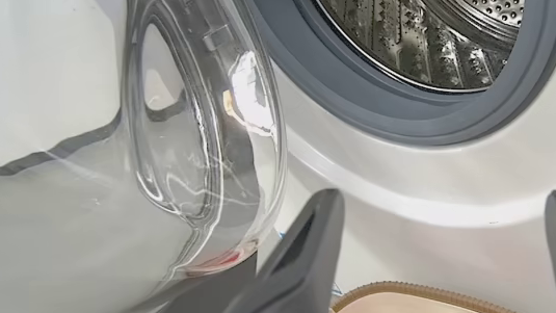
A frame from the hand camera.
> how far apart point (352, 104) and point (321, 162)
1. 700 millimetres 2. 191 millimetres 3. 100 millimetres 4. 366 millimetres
3. 100 millimetres
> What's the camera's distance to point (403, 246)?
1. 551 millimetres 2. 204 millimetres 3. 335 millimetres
1. 551 millimetres
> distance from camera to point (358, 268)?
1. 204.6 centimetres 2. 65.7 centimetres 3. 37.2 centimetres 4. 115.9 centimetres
2. 65.7 centimetres
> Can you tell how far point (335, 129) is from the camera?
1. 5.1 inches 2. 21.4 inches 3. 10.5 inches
2. 21.4 inches
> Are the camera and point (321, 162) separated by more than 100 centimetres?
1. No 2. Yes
1. No
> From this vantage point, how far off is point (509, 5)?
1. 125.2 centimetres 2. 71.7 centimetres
2. 71.7 centimetres
